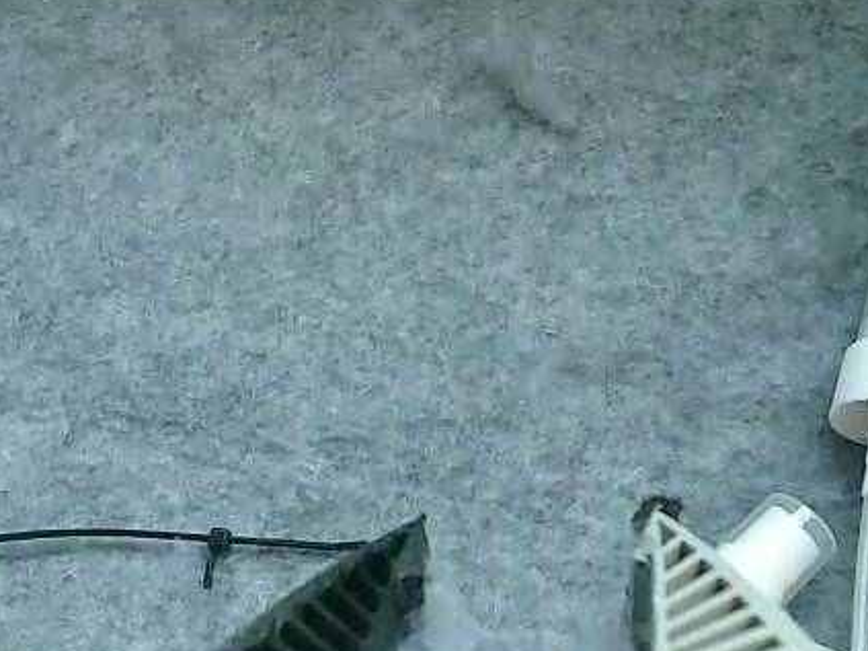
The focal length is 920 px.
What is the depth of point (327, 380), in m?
0.23
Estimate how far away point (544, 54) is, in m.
0.26
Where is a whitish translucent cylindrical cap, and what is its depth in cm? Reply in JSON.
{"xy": [784, 543], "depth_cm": 18.9}
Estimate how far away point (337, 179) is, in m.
0.25
